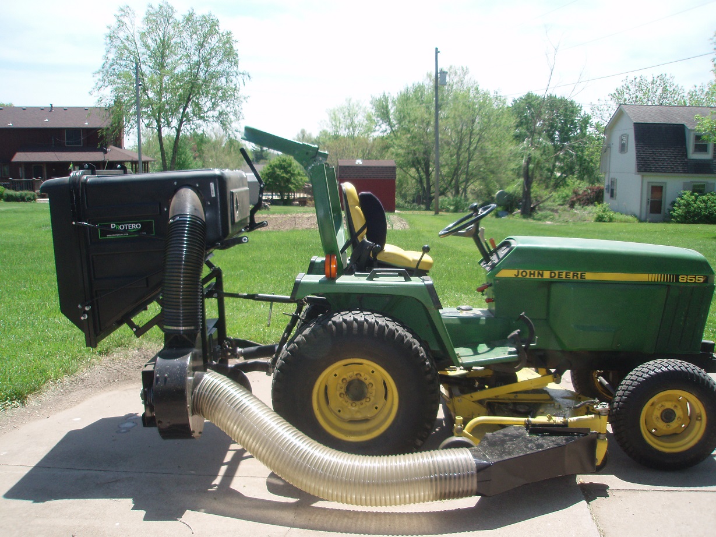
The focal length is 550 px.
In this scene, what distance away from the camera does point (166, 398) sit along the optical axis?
3.03m

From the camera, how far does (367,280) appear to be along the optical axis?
3.57 metres

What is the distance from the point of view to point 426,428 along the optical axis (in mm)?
3311

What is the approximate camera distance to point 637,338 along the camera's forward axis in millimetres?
3707

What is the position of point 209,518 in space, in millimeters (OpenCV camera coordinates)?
(-800, 1344, 2959)

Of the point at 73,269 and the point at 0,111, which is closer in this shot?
the point at 73,269

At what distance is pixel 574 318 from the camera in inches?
144

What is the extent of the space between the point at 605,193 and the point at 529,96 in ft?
84.1

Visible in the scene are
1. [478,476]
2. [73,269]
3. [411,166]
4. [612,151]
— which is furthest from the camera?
[411,166]

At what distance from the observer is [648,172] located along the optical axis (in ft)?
94.1

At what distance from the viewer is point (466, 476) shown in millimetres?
2914

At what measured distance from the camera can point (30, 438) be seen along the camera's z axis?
3.90 metres

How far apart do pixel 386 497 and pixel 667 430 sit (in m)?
1.93

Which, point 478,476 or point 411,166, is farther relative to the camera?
point 411,166

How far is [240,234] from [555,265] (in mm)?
2258

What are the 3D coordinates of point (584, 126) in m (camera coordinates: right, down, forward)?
(24.69, -15.49, 60.03)

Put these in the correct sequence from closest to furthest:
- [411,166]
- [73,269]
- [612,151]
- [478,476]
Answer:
[478,476], [73,269], [612,151], [411,166]

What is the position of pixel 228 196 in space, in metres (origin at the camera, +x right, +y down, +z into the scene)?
(-0.86, -0.48, 3.66)

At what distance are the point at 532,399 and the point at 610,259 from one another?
42.4 inches

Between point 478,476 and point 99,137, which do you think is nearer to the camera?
point 478,476

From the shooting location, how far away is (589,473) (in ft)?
10.3

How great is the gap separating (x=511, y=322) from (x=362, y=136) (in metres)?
48.6

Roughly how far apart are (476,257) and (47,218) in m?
21.1
